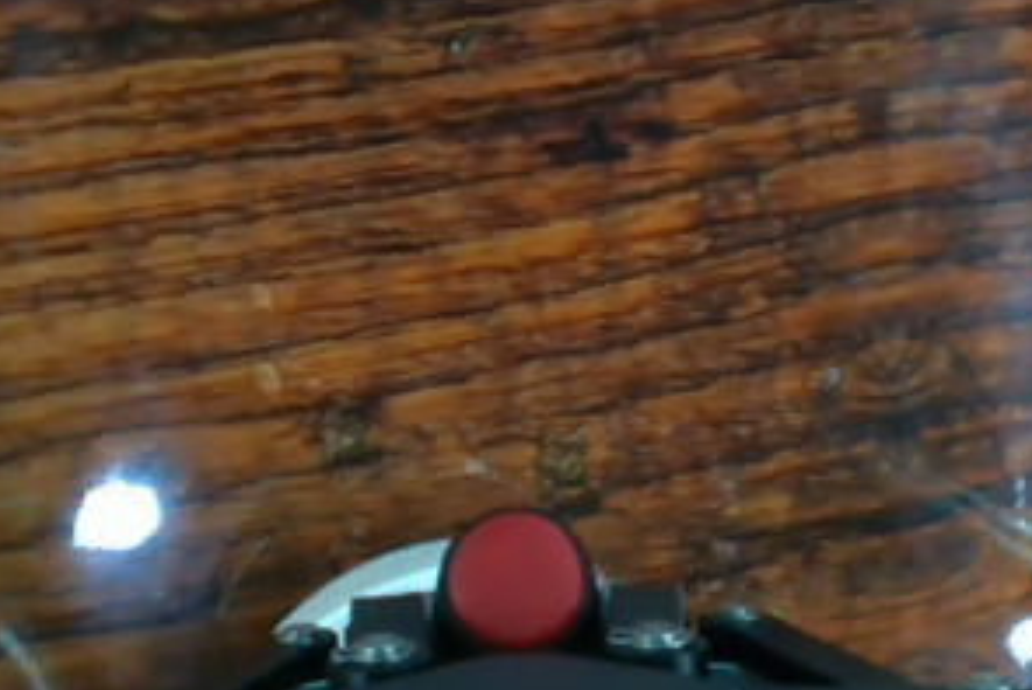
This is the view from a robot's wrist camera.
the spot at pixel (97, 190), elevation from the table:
0.000 m.
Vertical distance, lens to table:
0.488 m.
